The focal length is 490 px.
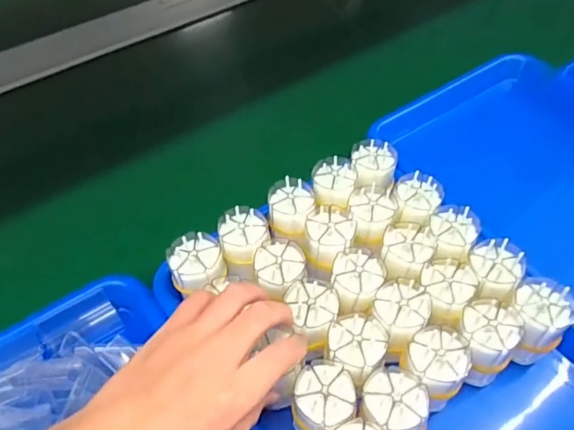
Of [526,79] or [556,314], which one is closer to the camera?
[556,314]

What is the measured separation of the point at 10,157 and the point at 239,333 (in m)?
1.214

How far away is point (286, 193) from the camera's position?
1.293ft

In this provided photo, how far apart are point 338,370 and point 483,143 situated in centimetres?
40.0

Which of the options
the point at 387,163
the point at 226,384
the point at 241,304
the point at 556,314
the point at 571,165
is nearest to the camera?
the point at 226,384

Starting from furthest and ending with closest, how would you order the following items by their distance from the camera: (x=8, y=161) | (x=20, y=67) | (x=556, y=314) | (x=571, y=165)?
(x=8, y=161) → (x=20, y=67) → (x=571, y=165) → (x=556, y=314)

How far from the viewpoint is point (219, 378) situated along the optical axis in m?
0.245

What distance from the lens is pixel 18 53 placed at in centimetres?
68.0

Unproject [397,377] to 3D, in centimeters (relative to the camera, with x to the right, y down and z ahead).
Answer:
(6.8, 10.0, 30.1)

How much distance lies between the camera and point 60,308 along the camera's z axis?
0.379 m

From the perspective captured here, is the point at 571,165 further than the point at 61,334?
Yes

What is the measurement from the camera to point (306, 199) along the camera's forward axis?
0.392 metres

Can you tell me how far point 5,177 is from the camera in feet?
4.201

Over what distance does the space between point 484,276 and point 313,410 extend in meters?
0.157

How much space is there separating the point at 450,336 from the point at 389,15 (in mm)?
765

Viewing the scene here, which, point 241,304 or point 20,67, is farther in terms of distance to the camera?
point 20,67

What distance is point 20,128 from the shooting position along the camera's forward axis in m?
1.223

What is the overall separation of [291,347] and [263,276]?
0.089 m

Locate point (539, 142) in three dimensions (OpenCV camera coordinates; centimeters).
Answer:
(29.7, -8.5, 57.0)

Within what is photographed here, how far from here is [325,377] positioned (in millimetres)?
301

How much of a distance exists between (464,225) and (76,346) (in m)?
0.305

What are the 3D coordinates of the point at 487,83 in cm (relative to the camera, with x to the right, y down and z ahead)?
(23.5, -15.4, 56.7)

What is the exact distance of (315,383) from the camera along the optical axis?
29.9 cm
